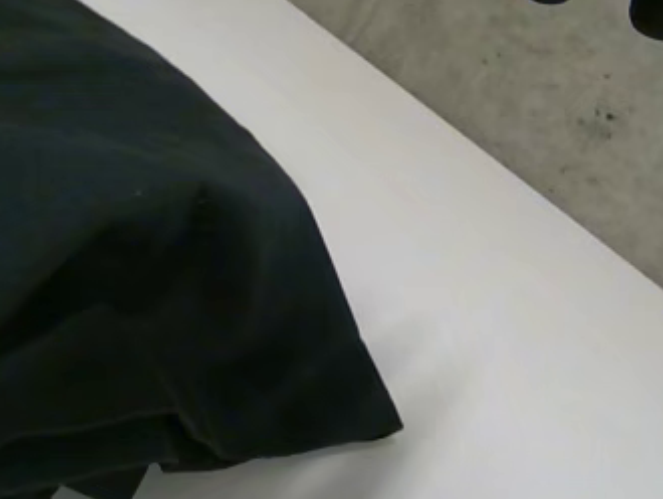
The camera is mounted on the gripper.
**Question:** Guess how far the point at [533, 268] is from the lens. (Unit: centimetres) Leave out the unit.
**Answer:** 50.3

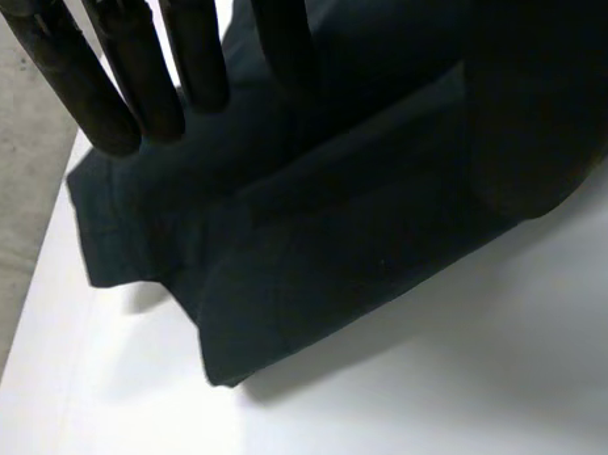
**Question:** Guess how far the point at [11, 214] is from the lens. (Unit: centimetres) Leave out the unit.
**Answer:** 50.2

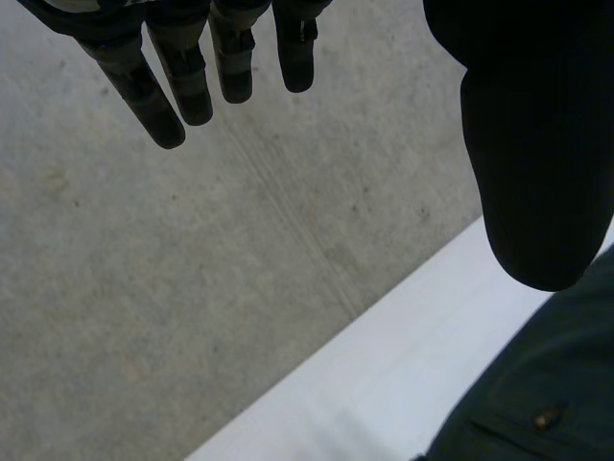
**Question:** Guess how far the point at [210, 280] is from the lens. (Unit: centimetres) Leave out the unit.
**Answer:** 56.7

